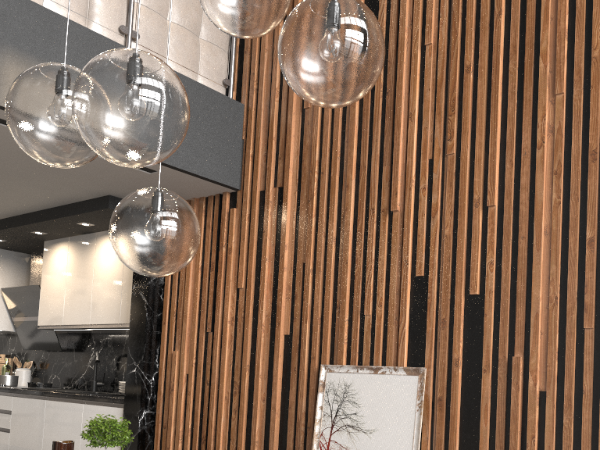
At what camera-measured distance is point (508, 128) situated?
3.60m

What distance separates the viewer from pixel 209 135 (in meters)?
4.71

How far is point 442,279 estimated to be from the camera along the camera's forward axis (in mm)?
3653

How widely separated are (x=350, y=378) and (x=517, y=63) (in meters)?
1.91

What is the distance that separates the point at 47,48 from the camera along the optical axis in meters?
3.90

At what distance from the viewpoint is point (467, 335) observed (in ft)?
11.5

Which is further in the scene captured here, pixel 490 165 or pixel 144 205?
pixel 490 165

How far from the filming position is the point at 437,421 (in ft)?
11.4

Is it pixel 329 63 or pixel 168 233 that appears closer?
pixel 329 63

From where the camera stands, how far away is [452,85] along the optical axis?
388 cm

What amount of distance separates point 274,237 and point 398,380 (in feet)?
4.49

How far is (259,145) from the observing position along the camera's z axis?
480 cm

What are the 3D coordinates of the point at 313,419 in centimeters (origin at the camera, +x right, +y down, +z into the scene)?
(8, 117, 402)

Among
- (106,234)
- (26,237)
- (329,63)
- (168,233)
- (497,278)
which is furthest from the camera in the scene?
(26,237)

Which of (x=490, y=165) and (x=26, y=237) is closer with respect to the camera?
(x=490, y=165)

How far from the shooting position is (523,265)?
11.1 feet

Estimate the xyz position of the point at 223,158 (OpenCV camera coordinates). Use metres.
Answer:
(-0.51, -0.44, 4.78)

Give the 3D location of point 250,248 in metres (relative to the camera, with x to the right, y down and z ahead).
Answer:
(-0.33, 0.16, 4.66)

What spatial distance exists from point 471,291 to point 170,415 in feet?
8.16

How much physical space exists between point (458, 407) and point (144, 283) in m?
2.69

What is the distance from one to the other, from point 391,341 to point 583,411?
44.3 inches

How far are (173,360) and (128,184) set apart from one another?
4.18 ft

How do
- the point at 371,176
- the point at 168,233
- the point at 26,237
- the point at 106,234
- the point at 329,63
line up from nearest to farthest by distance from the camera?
the point at 329,63 < the point at 168,233 < the point at 371,176 < the point at 106,234 < the point at 26,237
